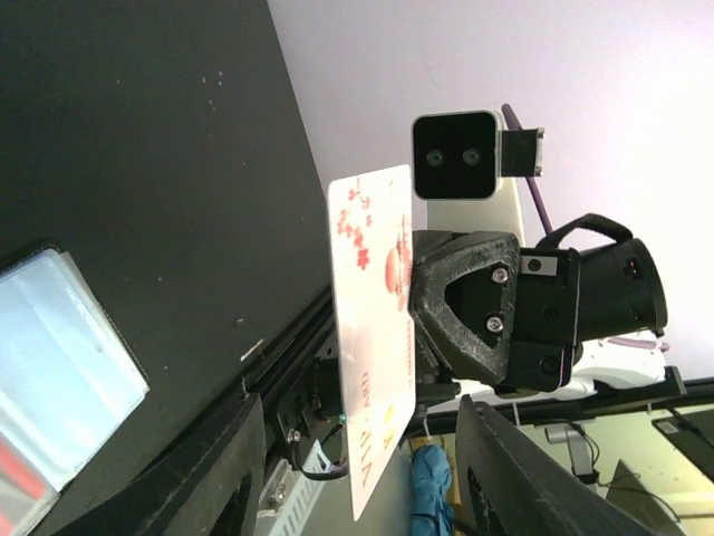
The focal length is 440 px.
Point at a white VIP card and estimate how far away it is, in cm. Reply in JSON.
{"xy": [368, 206], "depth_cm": 10.3}
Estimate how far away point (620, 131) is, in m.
0.634
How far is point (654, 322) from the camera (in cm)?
25.0
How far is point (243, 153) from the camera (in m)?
0.458
